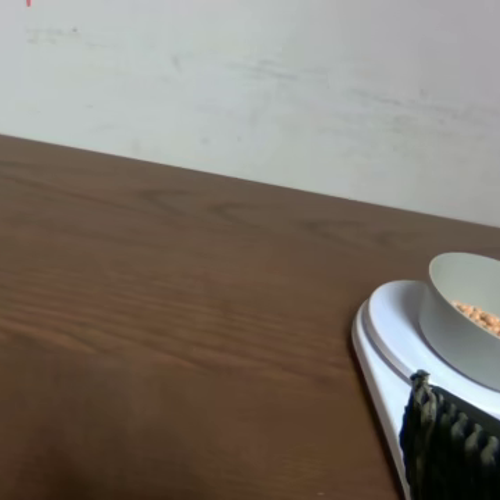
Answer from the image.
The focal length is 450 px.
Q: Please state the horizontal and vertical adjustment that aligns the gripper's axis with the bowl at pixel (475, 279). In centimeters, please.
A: 22.7 centimeters right and 10.9 centimeters down
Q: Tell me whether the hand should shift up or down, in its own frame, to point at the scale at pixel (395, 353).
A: down
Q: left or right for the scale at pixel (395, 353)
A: right
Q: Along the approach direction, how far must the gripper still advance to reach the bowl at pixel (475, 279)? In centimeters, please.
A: 24.7 centimeters
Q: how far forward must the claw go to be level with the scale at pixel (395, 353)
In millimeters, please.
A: 184 millimeters
